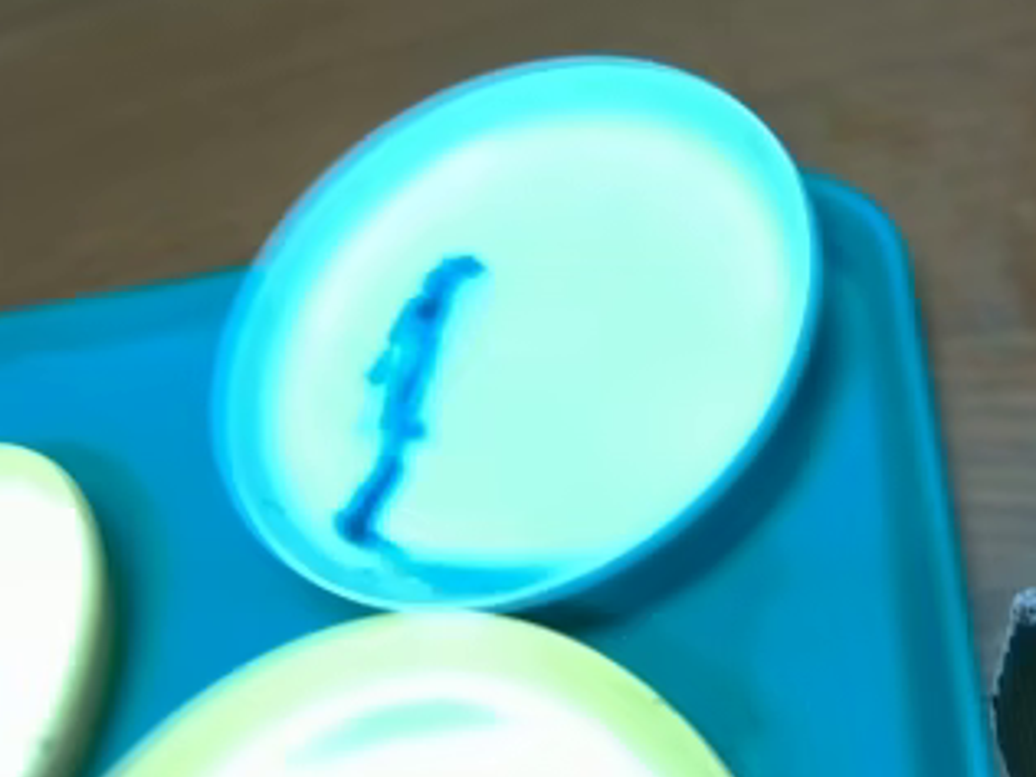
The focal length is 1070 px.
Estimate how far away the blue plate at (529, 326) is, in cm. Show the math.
Real span ≈ 18.2 cm
Opposite edges: (292, 566), (746, 112)
Span in pixels = √((746 − 292)² + (566 − 112)²) = 642 px
Distance from the camera = focal length × real span ÷ span in pixels = 1070 × 18.2 ÷ 642 = 30.3 cm
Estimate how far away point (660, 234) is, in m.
0.33
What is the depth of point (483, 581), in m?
0.28
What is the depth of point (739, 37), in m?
0.40
